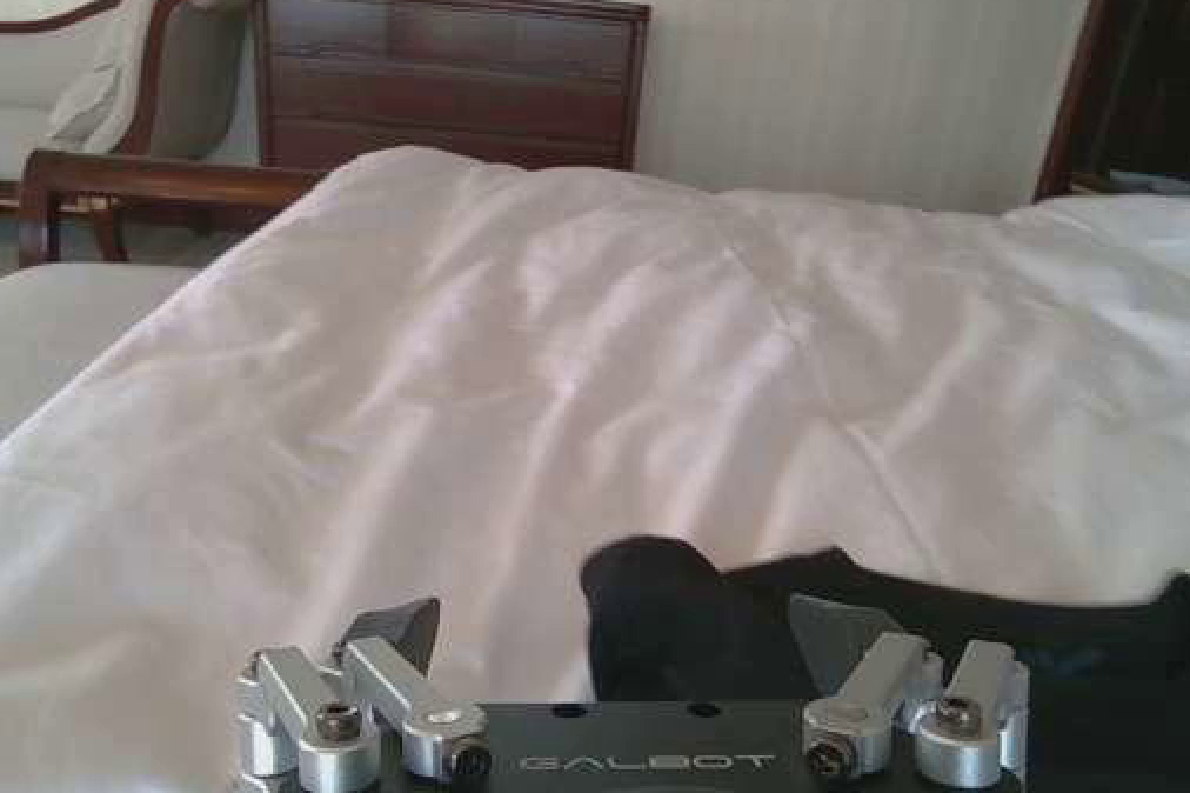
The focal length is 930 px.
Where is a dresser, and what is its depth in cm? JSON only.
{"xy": [499, 74], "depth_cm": 277.0}
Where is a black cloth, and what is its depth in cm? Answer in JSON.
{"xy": [1172, 704], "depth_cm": 37.2}
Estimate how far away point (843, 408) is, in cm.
61.5
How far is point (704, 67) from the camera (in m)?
3.26
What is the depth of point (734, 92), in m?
3.30
